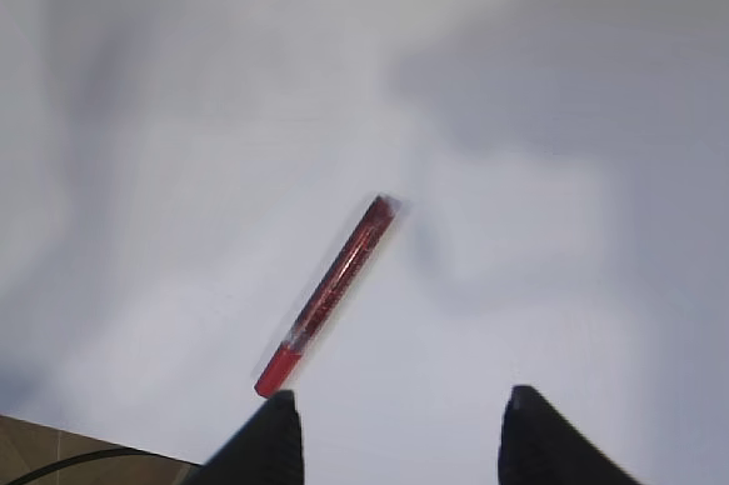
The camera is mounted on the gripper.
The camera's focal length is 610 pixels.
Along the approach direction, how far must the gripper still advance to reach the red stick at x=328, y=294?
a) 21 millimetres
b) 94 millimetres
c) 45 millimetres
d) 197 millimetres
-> d)
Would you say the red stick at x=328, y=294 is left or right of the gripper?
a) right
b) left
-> b)
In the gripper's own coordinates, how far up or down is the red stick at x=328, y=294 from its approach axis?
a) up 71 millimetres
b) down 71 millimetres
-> b)
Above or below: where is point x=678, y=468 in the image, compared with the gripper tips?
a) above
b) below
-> b)
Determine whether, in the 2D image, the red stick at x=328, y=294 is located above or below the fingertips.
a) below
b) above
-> b)
